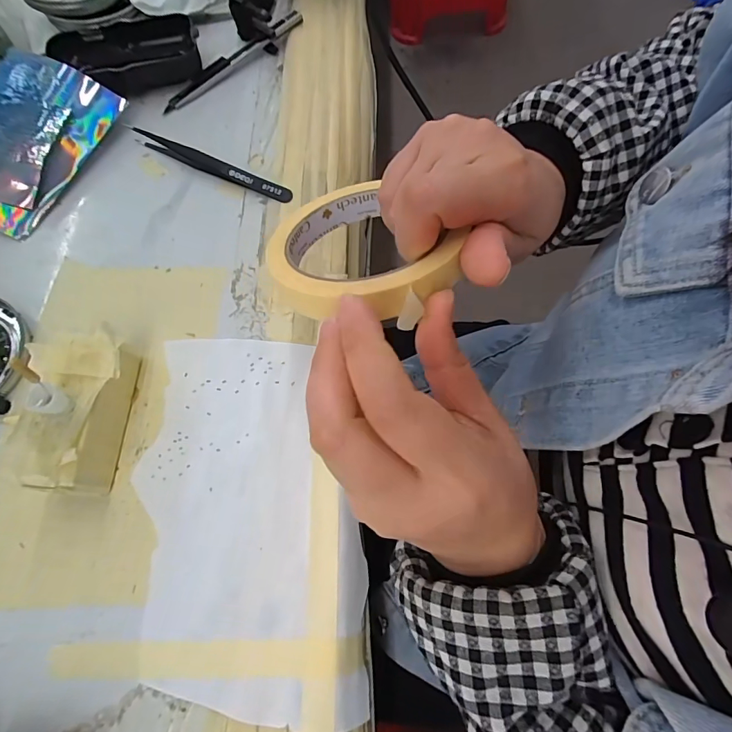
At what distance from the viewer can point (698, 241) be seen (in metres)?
0.169

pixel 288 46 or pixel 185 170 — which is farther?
pixel 288 46

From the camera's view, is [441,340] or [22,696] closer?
[441,340]

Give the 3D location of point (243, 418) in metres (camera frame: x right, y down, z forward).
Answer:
(-0.069, 0.030, 0.241)

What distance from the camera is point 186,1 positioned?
345 millimetres

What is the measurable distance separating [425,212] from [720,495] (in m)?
0.144

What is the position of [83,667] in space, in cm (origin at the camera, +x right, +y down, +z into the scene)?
(-13.4, 14.3, 20.2)

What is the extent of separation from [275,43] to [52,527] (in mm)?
379

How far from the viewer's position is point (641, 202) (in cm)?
21.1

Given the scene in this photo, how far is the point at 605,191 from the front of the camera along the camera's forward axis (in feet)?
0.759

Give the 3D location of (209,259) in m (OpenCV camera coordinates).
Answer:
(-0.102, -0.069, 0.278)

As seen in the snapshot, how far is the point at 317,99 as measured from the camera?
316mm

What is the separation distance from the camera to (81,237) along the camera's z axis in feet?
0.942

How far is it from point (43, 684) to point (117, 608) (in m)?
0.041

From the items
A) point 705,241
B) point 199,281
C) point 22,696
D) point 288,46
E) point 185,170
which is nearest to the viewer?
point 705,241

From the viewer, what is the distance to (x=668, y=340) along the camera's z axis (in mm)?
177

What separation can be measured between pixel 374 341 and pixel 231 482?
0.447 ft

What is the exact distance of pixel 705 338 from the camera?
0.542ft

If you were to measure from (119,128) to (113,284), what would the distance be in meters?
0.127

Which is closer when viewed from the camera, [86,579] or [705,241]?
[705,241]

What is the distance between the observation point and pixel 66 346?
0.222 m

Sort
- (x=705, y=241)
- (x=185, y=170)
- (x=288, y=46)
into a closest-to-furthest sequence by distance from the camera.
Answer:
(x=705, y=241) < (x=185, y=170) < (x=288, y=46)

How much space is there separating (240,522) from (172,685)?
7.6 centimetres
